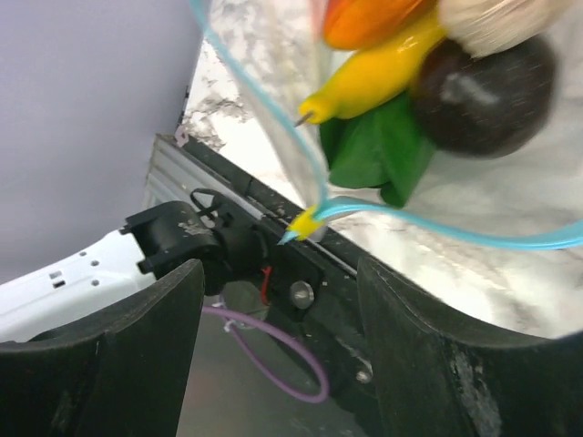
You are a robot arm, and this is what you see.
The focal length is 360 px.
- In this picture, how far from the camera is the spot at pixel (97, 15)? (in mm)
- 457 millimetres
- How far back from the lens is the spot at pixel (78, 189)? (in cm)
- 54.6 centimetres
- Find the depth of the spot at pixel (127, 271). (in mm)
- 293 millimetres
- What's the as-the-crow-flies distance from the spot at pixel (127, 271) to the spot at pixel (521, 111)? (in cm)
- 28.8 centimetres
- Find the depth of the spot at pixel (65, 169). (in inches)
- 20.5 inches
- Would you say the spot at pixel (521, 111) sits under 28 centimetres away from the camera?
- yep
